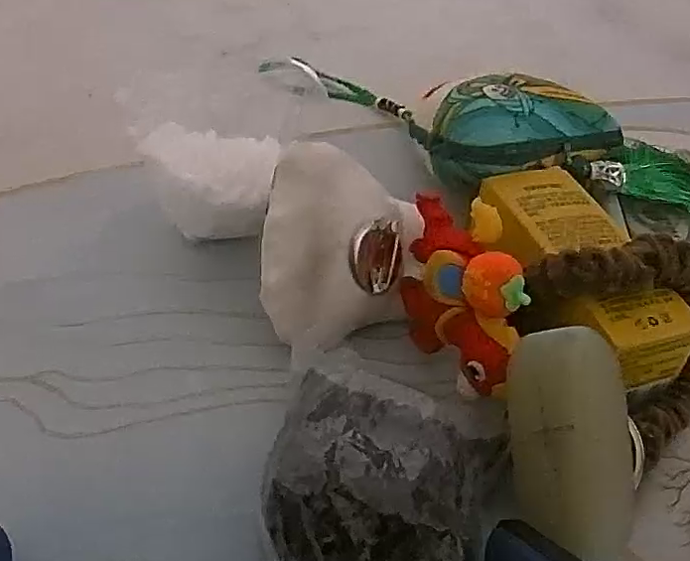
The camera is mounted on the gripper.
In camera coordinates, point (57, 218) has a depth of 23.5 cm.
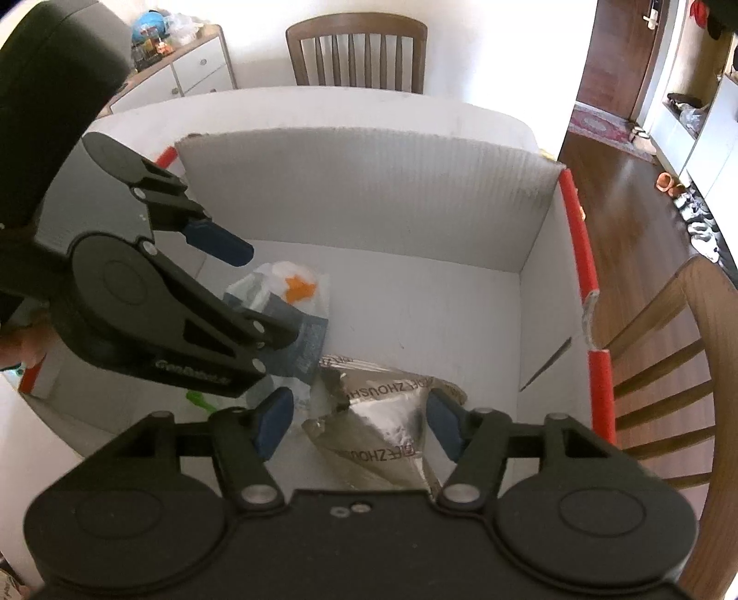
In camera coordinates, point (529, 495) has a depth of 5.2 cm.
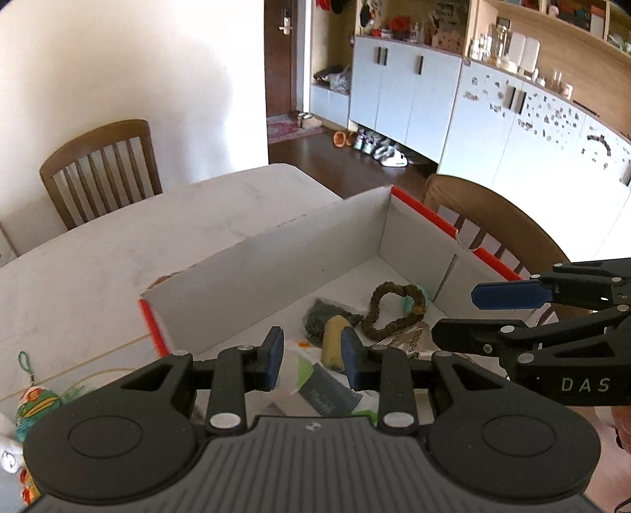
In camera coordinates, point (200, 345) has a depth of 27.0 cm.
